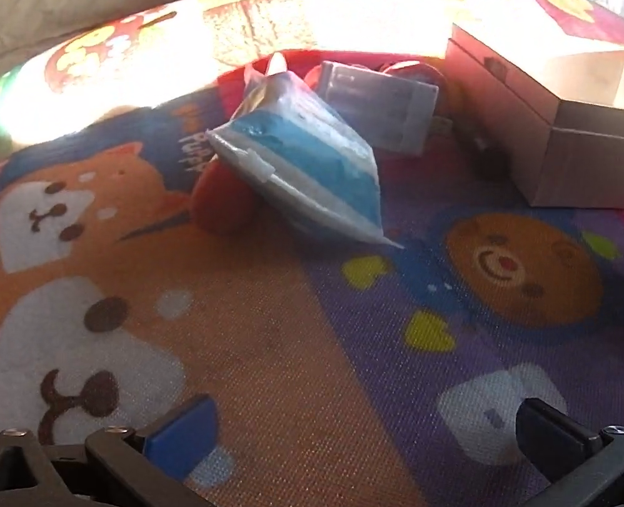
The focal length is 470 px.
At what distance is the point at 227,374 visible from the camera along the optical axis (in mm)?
170

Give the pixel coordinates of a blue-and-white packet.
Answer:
(302,157)

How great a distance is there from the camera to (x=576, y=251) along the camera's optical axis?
22.1 cm

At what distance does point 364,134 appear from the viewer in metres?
0.288

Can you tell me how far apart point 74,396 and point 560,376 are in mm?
192

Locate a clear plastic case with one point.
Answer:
(383,104)

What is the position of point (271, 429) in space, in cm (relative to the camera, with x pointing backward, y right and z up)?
(-15.0, -1.5, -5.9)

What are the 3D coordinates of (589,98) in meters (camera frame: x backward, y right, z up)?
(-0.396, 0.275, 0.164)

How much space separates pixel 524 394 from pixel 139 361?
5.90 inches

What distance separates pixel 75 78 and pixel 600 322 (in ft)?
1.492

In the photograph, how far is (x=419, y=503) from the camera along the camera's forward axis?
125 millimetres

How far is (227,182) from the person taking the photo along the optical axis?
0.233 metres

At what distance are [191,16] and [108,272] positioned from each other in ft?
1.009

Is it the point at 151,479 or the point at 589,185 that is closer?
the point at 151,479

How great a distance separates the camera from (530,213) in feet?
0.808

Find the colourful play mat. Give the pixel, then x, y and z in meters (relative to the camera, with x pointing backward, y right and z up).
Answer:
(271,314), at (-0.194, -0.017, -0.025)

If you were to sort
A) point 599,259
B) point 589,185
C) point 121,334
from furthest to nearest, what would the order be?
point 589,185, point 599,259, point 121,334

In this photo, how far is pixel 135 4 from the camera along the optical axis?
1.185 metres

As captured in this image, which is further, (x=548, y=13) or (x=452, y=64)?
(x=548, y=13)

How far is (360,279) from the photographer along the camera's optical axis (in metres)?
0.208

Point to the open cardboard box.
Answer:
(602, 126)
